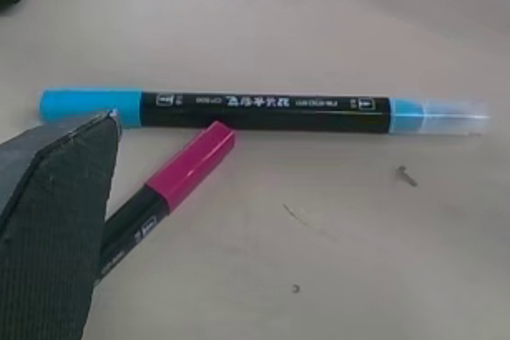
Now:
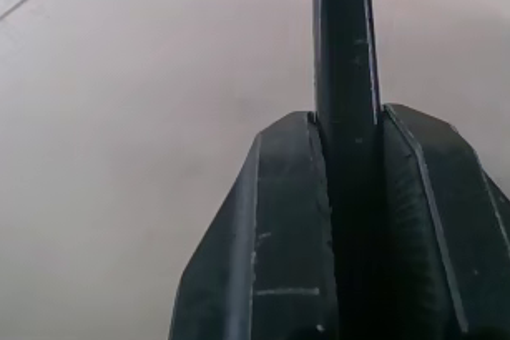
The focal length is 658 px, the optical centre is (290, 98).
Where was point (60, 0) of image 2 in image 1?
out of view
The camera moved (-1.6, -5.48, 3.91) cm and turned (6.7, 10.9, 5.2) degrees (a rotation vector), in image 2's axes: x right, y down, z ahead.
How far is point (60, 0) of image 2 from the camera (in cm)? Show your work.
Match in image 1: out of view, so can't triangulate
Depth by eye ≈ 33.4 cm
